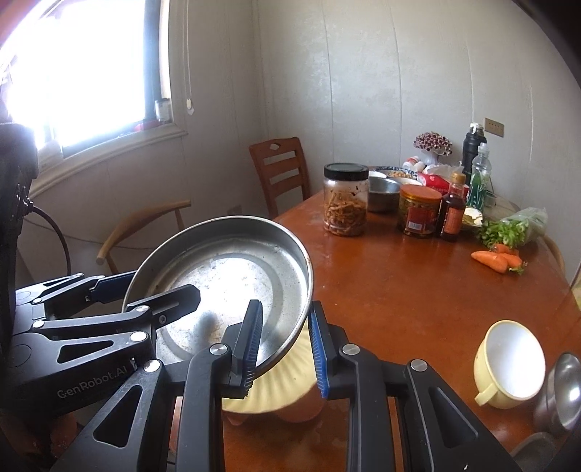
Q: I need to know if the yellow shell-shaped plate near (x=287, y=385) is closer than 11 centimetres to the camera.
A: No.
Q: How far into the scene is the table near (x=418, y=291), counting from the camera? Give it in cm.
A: Looks like 29.9 centimetres.
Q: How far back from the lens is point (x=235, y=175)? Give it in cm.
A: I'd estimate 126.1 centimetres.
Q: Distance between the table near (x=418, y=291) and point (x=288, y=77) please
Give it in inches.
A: Around 53.9 inches, point to point.
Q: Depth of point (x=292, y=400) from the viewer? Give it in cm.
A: 15.4 centimetres.
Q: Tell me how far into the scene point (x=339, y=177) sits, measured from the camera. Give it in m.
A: Maybe 0.401 metres.
